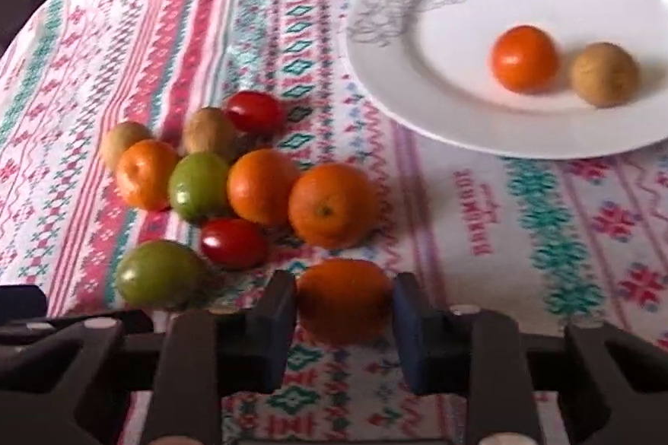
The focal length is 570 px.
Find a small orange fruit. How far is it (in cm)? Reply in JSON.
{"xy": [262, 180], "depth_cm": 21.4}
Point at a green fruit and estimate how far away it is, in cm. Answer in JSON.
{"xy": [160, 273], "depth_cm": 20.2}
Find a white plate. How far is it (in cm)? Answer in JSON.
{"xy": [422, 26], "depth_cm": 28.8}
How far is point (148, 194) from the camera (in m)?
0.241
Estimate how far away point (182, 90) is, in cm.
30.8
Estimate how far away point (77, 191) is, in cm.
27.8
